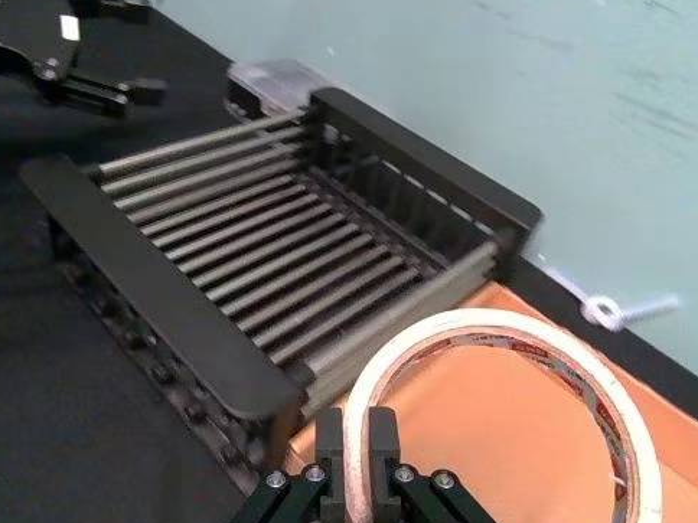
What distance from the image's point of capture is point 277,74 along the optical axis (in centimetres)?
58.8

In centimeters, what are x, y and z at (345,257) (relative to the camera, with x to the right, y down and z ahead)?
(-0.3, -0.4, 44.9)

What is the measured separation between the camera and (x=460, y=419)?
1.149 feet

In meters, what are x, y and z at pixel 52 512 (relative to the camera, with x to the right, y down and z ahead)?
(-0.139, 0.118, 0.264)

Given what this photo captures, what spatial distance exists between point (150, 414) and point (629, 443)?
9.48 inches

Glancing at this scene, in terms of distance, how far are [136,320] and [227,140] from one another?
15.4cm

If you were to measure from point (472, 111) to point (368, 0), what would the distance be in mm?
151

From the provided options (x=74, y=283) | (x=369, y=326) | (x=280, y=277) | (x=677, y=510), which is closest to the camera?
(x=369, y=326)

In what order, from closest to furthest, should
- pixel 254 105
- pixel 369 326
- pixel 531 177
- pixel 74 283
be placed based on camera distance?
pixel 369 326
pixel 74 283
pixel 531 177
pixel 254 105

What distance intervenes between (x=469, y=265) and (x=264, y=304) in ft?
0.468

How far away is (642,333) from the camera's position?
443 mm

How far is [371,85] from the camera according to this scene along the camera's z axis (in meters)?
0.562

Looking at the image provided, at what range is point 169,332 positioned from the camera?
248 millimetres

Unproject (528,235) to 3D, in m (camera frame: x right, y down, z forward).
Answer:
(0.118, -0.017, 0.377)

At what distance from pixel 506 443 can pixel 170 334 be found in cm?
21.3

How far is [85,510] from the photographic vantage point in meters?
0.267

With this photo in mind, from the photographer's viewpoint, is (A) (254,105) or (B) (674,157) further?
(A) (254,105)

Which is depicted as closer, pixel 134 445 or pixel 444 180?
pixel 134 445

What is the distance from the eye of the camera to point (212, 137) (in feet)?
1.317

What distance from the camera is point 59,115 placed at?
53.1 cm

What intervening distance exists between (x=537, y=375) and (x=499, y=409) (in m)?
0.047

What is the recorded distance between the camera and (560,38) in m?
0.411

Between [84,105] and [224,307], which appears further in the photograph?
[224,307]
